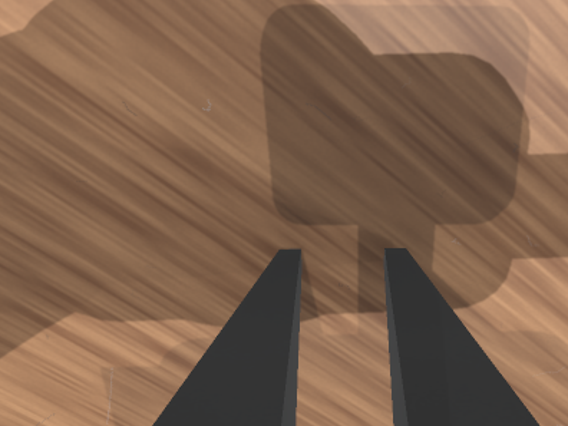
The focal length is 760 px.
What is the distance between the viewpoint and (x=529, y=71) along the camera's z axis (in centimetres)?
13.6

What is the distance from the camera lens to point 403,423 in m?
0.112

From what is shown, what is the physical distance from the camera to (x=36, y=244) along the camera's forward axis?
0.162m

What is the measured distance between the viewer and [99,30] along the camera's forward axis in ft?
0.444

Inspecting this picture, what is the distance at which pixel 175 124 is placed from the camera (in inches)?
5.72

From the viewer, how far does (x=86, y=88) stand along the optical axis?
0.464ft
